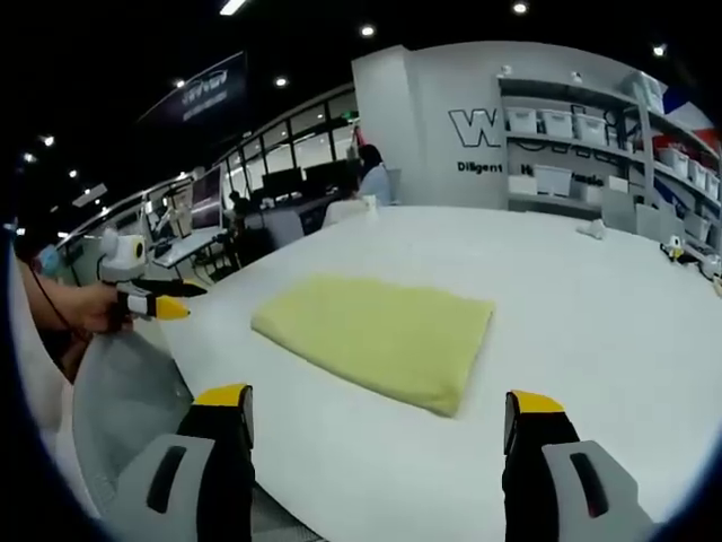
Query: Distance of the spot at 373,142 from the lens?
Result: 251.2cm.
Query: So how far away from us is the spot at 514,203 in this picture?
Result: 205.2cm.
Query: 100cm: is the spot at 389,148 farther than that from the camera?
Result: Yes.
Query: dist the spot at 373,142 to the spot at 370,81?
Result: 83.7cm.
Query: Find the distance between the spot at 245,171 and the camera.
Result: 497.2cm.
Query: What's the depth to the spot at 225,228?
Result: 71.4cm.
